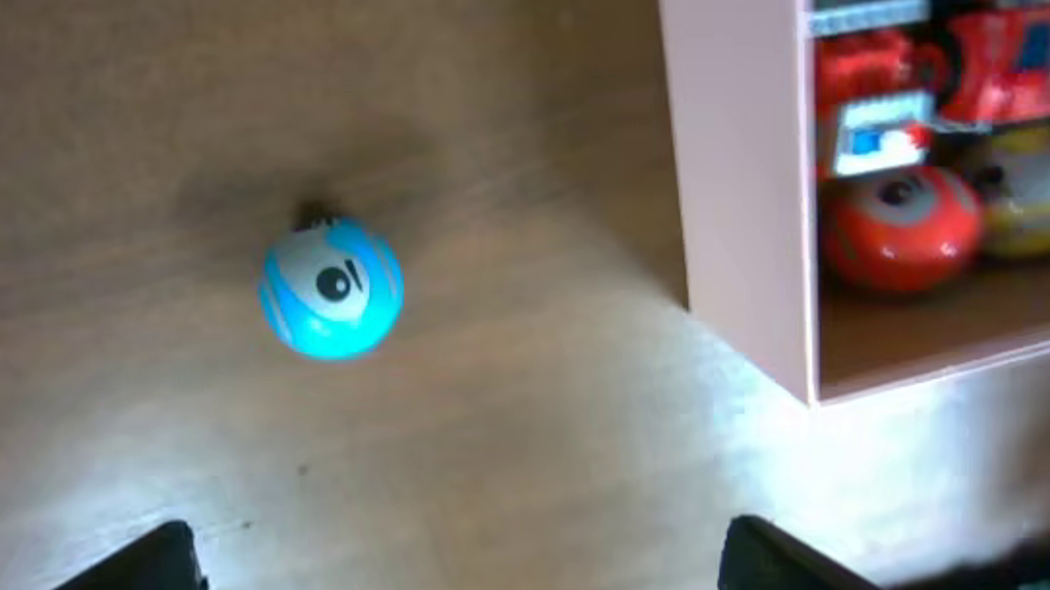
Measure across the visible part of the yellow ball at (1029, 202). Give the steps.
Actual span ≈ 5.7 cm
Edges: (1015, 129), (1040, 255)
Span in the image = √((1040 - 1015)² + (255 - 129)²) = 128 px
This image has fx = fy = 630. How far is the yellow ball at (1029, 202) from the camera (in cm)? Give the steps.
Depth = focal length × actual span / span in the image = 630 × 5.7 / 128 = 28.1 cm
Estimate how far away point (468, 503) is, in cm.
35.7
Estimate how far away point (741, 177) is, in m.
0.231
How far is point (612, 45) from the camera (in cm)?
27.5
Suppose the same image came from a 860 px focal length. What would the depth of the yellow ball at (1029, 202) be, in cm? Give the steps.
Depth = focal length × actual span / span in the image = 860 × 5.7 / 128 = 38.3 cm
